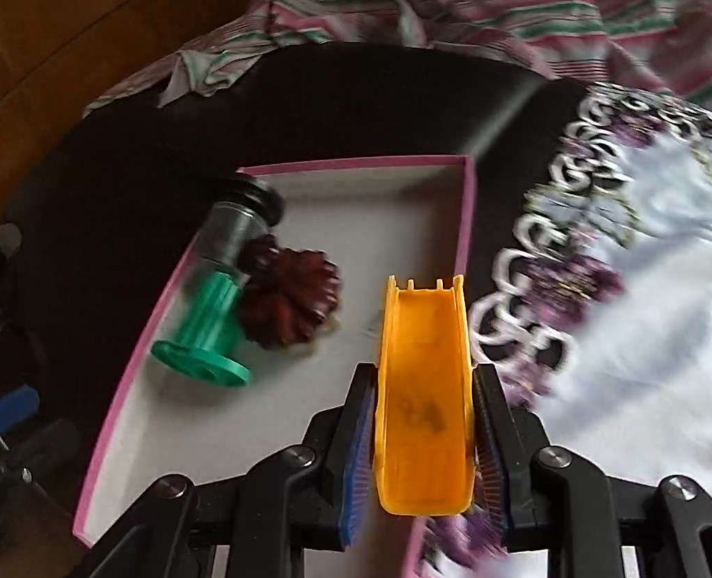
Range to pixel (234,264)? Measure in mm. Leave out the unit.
271
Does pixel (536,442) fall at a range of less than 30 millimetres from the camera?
Nope
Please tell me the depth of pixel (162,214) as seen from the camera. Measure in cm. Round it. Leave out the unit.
40
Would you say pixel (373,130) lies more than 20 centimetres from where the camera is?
Yep
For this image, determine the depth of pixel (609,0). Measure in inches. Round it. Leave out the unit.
18
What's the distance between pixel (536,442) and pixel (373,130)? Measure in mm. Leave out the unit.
353
